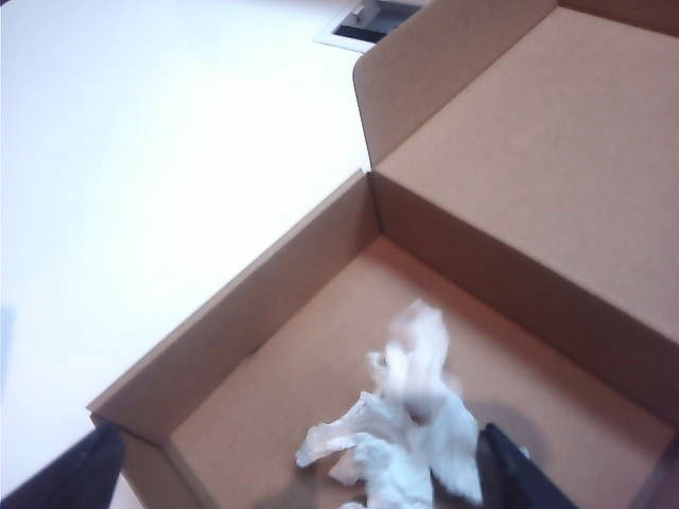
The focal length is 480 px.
**Question:** depth from camera for the spot at x=157, y=29
(in m) Leave out the unit.
**Answer:** 0.534

**Question:** If I'm looking through this camera, how far away is the spot at x=455, y=244 (m)? Leave out the unit.
**Answer:** 0.254

**Question:** Estimate the distance between the camera and the spot at x=293, y=220. (in m) Leave out the unit.
**Answer:** 0.338

**Question:** Depth-wise, the spot at x=15, y=75 or the spot at x=228, y=278: which comes first?
**Answer:** spot at x=228, y=278

**Question:** I'm wondering how far the spot at x=608, y=419 is from the spot at x=228, y=278. (in m) Leave out the unit.
**Answer:** 0.231

**Question:** Please report the distance between the lens and the spot at x=608, y=419. (in m) Leave out the unit.
**Answer:** 0.227

**Question:** Distance, the spot at x=293, y=220 to the spot at x=455, y=244 (m)? Leave out the unit.
**Answer:** 0.128

